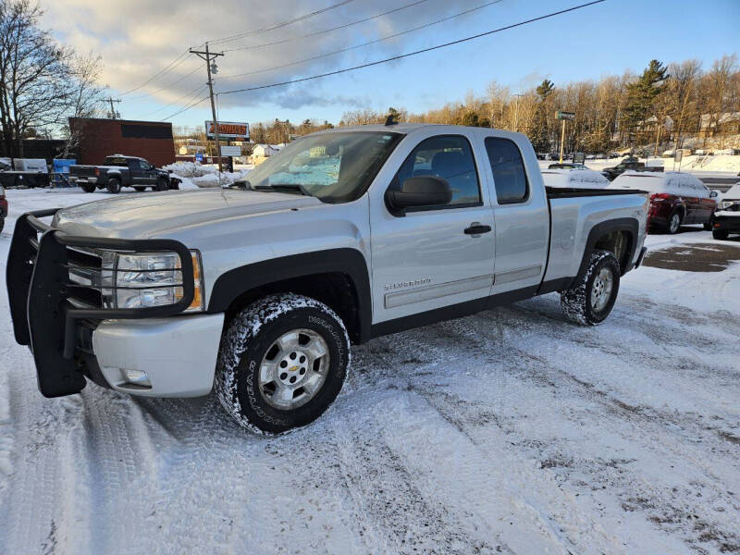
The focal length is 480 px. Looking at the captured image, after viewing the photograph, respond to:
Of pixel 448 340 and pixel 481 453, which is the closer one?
pixel 481 453

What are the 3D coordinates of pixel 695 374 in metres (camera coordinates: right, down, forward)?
(2.62, 0.78, 3.89)

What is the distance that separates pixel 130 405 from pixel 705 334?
527 centimetres

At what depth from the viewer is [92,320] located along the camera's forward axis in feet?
8.15

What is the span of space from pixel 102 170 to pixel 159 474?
2537cm

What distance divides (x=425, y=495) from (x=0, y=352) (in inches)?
146

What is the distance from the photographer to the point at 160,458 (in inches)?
103

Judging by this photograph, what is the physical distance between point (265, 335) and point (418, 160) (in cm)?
169

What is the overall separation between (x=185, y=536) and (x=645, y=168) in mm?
49419

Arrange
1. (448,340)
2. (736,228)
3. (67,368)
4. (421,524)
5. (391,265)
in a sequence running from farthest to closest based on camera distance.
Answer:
1. (736,228)
2. (448,340)
3. (391,265)
4. (67,368)
5. (421,524)

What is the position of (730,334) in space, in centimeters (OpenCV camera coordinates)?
(368, 58, 493)

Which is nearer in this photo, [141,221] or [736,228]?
[141,221]

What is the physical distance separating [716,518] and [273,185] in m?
3.33

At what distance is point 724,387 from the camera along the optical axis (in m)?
3.66

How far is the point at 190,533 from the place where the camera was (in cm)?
210

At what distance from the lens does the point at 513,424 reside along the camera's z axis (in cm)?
304

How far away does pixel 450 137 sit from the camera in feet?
12.1

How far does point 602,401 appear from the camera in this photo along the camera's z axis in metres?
3.37

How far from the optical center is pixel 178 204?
3.08 metres

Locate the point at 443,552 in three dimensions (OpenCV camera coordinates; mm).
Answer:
(308, 1152, 2021)

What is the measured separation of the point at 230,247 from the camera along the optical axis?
251cm

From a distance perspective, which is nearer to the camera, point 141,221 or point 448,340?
point 141,221

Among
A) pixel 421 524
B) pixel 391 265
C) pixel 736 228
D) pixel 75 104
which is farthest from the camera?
pixel 75 104
